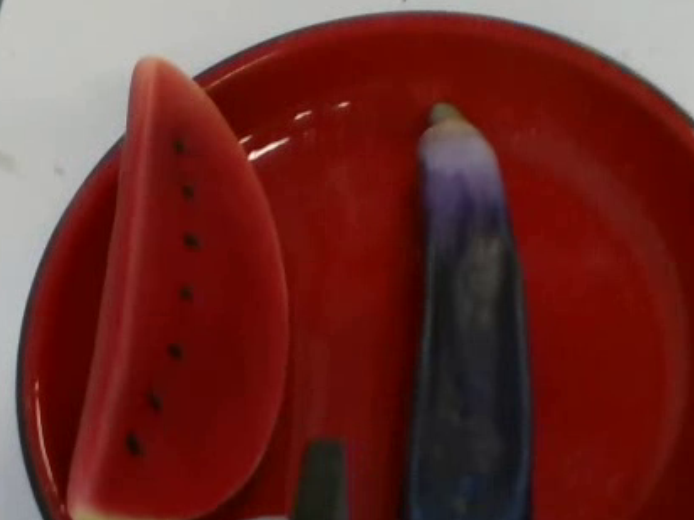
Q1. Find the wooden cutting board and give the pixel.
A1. I can't answer that: there isn't a wooden cutting board in the photo.

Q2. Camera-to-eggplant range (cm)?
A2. Approximately 29.7 cm

